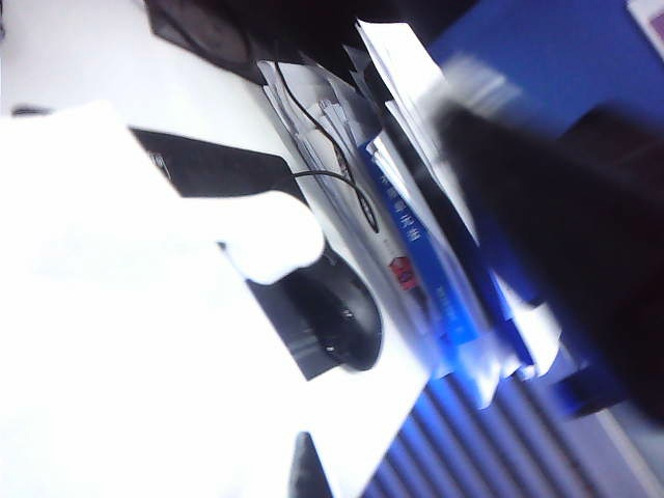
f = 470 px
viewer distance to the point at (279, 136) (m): 0.497
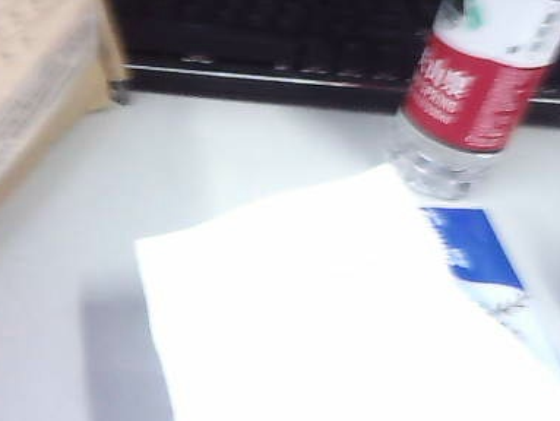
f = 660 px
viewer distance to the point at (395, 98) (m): 0.422
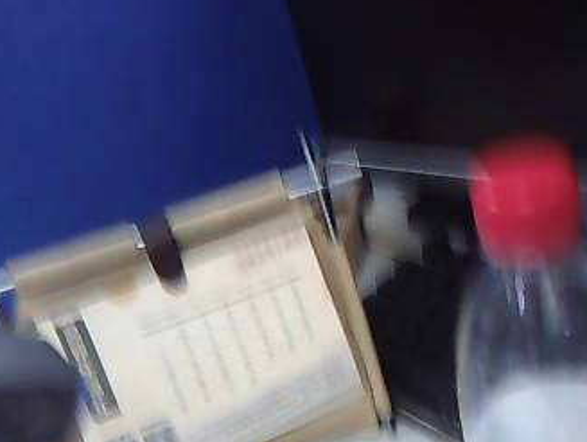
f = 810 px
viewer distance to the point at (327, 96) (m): 0.502
